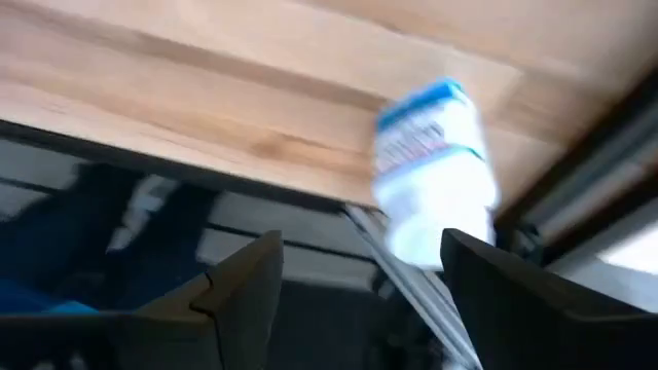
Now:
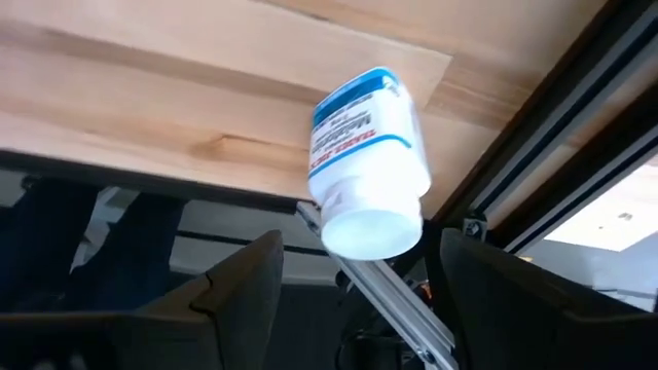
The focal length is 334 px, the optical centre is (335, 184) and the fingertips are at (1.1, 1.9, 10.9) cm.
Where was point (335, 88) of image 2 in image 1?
[402, 97]
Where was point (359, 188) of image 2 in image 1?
[425, 197]
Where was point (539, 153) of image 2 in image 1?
[605, 172]
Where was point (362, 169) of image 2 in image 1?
[430, 178]
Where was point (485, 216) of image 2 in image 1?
[538, 230]
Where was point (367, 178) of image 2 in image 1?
[435, 187]
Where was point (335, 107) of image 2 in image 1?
[403, 115]
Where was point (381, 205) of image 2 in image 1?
[447, 214]
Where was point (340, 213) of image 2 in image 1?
[408, 219]
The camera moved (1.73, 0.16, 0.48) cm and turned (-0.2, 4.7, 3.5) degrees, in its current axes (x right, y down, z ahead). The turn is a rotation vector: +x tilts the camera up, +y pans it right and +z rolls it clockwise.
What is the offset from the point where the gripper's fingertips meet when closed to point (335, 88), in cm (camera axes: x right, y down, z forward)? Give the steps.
Same point in image 1: (402, 97)
Lens distortion: small
Corrected for the turn = (402, 97) rotated by (0.2, -4.7, -3.5) degrees = (369, 94)
Disparity in x = 369 - 335 = 34 px
Pixels from centre = 369 - 335 = 34 px
Depth = (focal length × move right - pixels from centre × move ahead) / disparity = (334 × 1.73 - 34 × 0.48) / 34 = (577.82 - 16.32) / 34 = 561.5 / 34 = 16.5 cm
Right of the camera = (x - centre x) × depth / focal length = (335 - 335) × 16.5 / 334 = 0.0 cm
Down from the camera = (y - centre y) × depth / focal length = (88 - 184) × 16.5 / 334 = -4.7 cm
From the fingertips = (right, down, depth) - fingertips = (0.0, -4.7, 16.5) - (1.1, 1.9, 10.9) = (-1.1, -6.6, 5.6) cm
Between the fingers? no
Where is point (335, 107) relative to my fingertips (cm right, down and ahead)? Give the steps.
Same point in image 1: (403, 115)
Lens distortion: small
Corrected for the turn = (403, 115) rotated by (0.2, -4.7, -3.5) degrees = (371, 112)
Disparity in x = 371 - 335 = 36 px
Pixels from centre = 371 - 335 = 36 px
Depth = (focal length × move right - pixels from centre × move ahead) / disparity = (334 × 1.73 - 36 × 0.48) / 36 = (577.82 - 17.28) / 36 = 560.54 / 36 = 15.6 cm
Right of the camera = (x - centre x) × depth / focal length = (335 - 335) × 15.6 / 334 = 0.0 cm
Down from the camera = (y - centre y) × depth / focal length = (107 - 184) × 15.6 / 334 = -3.6 cm
From the fingertips = (right, down, depth) - fingertips = (0.0, -3.6, 15.6) - (1.1, 1.9, 10.9) = (-1.1, -5.5, 4.7) cm
Between the fingers? no
